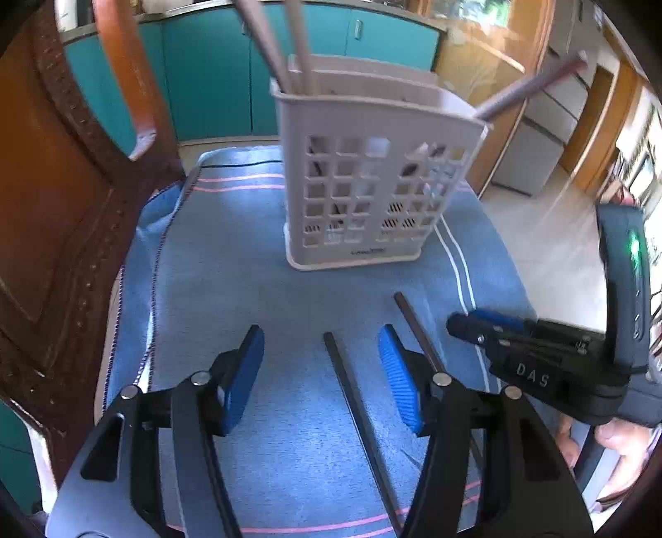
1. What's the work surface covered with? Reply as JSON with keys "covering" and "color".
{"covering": "cloth", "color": "blue"}
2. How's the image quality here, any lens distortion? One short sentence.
The image is reasonably sharp with daylight-like lighting, but the wide-angle lens visibly bends the edges.
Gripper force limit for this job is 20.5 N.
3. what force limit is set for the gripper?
20.5 N
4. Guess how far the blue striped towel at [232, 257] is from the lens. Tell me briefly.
The depth of the blue striped towel at [232, 257] is 22.3 cm.
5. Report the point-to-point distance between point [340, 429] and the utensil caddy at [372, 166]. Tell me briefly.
The distance separating point [340, 429] and the utensil caddy at [372, 166] is roughly 17.9 cm.
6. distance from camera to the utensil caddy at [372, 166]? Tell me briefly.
The utensil caddy at [372, 166] lies at roughly 14.8 cm from the camera.
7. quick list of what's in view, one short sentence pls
A pale plastic basket with sticks in it, two loose dark sticks on a blue cloth, a carved wooden chair, teal cabinets, black gripper jaws, another device marked DAS and part of a hand.
